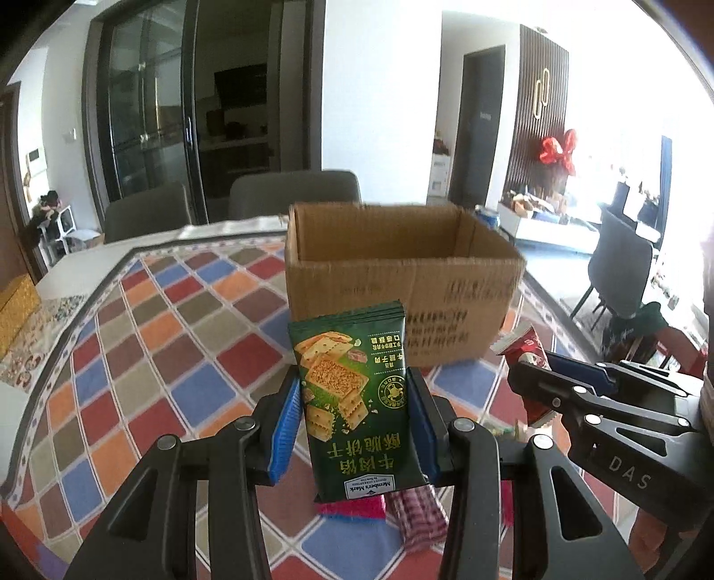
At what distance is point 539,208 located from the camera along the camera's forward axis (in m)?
1.930

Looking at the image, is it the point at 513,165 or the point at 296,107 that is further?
the point at 513,165

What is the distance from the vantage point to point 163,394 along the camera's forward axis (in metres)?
0.261

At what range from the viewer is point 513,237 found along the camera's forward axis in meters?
2.096

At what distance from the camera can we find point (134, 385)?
0.262 m

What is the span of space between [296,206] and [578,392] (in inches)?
12.59

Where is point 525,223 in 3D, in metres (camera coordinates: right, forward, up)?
(1.473, 1.952, 0.691)

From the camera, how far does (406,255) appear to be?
37.3cm

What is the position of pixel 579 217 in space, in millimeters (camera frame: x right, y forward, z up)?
(2573, 2226, 984)

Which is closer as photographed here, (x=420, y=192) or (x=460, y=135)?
(x=420, y=192)

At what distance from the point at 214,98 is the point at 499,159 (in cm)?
333.5

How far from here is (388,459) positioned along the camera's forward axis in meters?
0.096

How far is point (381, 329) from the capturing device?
11.3 centimetres

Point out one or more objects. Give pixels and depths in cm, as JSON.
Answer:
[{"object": "striped packet", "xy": [420, 518], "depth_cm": 17.5}, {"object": "red packet", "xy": [527, 353], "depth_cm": 13.1}, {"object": "open cardboard box", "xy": [402, 290], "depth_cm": 22.8}, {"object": "pink packet", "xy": [353, 507], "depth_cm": 18.3}, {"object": "green cracker packet", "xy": [355, 397], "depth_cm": 10.3}]

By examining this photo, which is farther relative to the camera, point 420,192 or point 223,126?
point 223,126

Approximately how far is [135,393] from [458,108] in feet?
12.582

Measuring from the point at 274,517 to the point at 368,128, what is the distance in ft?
4.831

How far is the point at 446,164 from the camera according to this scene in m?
3.125
